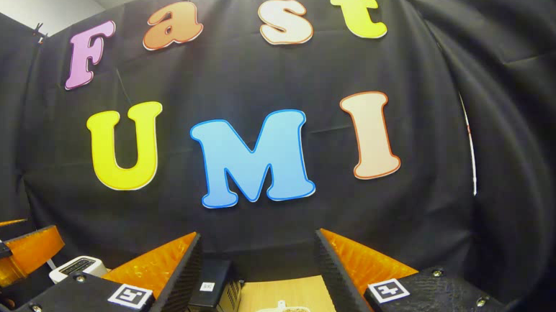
Question: Work out how far the spot at pixel <173, 228> is from the camera's viewpoint.
Answer: 63.6 cm.

Question: Give the depth of the spot at pixel <245, 232> relative to the camera.
Answer: 64.9 cm.

Question: Range to the spot at pixel <66, 182>?
Answer: 57.9 cm.

